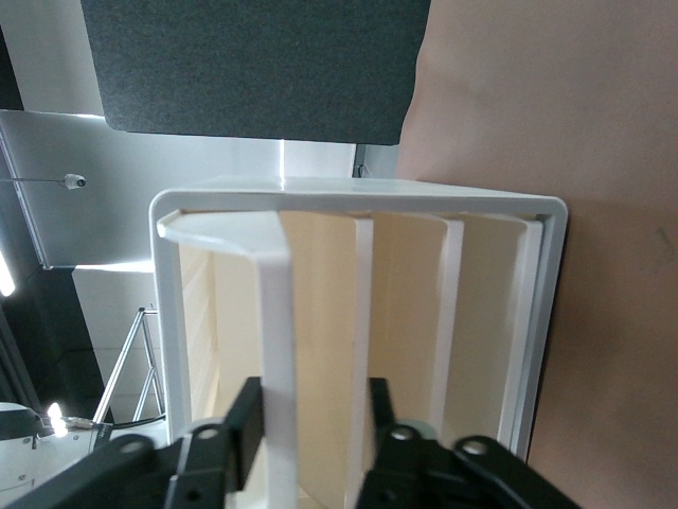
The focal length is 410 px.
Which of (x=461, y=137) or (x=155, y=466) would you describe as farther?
(x=461, y=137)

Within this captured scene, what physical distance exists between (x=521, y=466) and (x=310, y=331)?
232 mm

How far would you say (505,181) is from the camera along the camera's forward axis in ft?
1.29

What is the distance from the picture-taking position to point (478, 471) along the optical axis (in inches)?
3.94

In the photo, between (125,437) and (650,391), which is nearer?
(125,437)

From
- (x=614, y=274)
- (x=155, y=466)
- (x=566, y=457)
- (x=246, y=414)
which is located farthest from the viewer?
(x=566, y=457)

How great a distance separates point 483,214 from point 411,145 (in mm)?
396

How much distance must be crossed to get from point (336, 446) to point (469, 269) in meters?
0.19

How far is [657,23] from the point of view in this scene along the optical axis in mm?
241

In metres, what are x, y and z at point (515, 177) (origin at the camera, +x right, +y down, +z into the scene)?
(0.160, -0.075, 0.379)

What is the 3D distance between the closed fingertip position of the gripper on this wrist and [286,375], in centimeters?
2.8

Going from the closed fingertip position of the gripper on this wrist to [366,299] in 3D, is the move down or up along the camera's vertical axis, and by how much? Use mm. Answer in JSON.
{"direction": "up", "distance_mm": 33}

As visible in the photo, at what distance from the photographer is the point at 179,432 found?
0.892 feet

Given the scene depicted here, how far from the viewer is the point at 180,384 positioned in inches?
11.01

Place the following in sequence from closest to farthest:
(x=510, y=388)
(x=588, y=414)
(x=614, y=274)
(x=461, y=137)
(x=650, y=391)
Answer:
(x=650, y=391) → (x=614, y=274) → (x=588, y=414) → (x=510, y=388) → (x=461, y=137)

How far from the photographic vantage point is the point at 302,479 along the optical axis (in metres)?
0.36

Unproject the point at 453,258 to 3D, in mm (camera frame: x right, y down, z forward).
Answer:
(82, -1, 303)

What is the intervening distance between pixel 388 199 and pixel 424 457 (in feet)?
0.62

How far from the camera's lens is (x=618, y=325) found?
26.4 centimetres

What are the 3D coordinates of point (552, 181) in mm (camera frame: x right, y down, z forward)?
(169, -62, 329)

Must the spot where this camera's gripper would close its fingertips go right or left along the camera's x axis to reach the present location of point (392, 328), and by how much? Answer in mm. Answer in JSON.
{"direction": "right", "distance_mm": 52}

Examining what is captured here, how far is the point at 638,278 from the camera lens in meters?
0.25

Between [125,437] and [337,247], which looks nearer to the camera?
[125,437]

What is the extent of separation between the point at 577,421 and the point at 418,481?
0.868ft

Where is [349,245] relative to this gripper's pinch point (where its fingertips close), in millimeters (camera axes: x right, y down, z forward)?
(15, -72, 127)

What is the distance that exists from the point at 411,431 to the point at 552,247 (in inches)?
9.56

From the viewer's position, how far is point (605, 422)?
0.894ft
